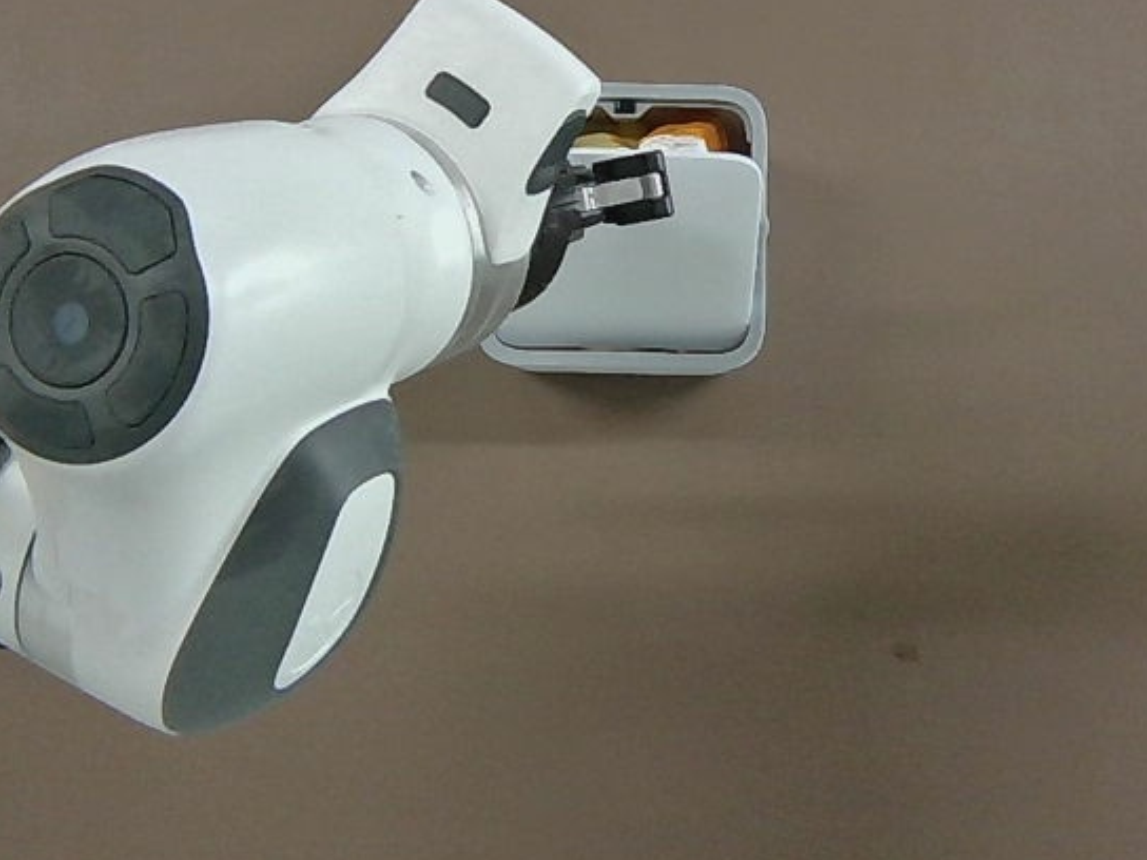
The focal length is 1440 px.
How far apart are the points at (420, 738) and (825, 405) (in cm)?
30.8
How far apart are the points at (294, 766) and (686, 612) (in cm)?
24.3
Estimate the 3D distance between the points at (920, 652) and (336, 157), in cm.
57.2
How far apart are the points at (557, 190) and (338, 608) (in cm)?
17.9
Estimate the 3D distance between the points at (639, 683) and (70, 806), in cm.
33.2
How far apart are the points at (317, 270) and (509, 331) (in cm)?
37.6
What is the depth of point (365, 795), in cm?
83.4
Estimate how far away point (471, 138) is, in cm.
46.7
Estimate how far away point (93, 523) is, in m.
0.370
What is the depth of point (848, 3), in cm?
90.2
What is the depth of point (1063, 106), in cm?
89.5
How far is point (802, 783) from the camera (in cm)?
84.3
